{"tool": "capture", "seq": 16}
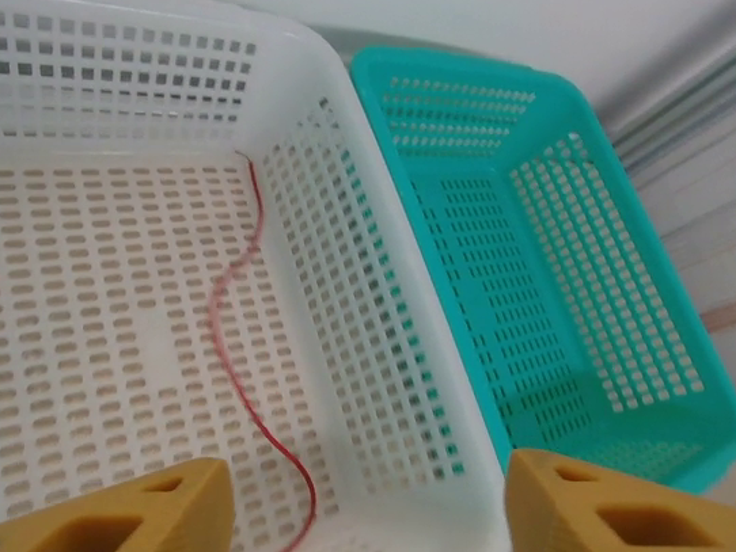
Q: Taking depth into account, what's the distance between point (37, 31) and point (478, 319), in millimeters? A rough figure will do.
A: They're about 365 mm apart.
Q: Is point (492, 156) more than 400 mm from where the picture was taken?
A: yes
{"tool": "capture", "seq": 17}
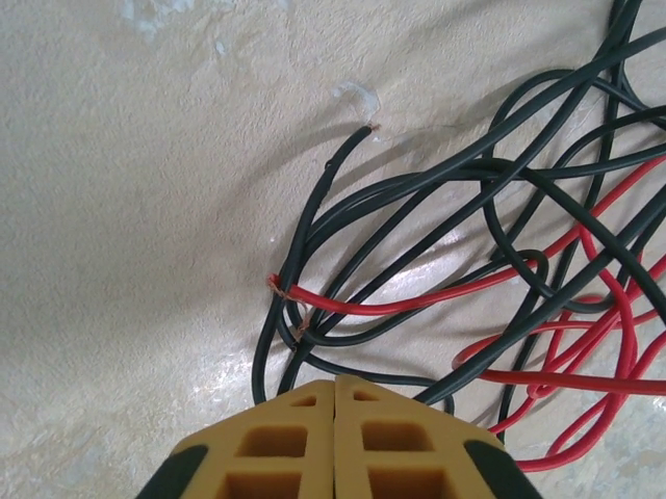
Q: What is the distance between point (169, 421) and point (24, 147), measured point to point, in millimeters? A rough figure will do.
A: Approximately 87 mm.
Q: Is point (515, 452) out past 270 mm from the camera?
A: no
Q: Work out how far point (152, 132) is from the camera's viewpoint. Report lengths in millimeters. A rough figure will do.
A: Somewhere near 105 mm.
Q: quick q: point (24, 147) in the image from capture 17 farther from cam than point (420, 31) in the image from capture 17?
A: no
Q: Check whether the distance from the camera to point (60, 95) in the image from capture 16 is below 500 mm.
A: yes
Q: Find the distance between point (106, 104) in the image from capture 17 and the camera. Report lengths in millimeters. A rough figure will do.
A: It's 101 mm away.
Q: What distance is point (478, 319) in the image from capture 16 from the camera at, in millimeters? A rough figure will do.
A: The camera is 457 mm from point (478, 319) in the image from capture 16.
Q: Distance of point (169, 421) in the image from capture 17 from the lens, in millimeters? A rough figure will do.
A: It's about 125 mm away.
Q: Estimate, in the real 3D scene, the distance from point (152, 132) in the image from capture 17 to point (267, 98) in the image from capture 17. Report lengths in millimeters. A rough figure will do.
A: Roughly 32 mm in a straight line.
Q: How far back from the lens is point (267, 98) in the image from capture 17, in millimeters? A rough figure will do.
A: Around 112 mm.
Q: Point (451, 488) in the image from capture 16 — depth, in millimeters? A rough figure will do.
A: Estimated at 285 mm.
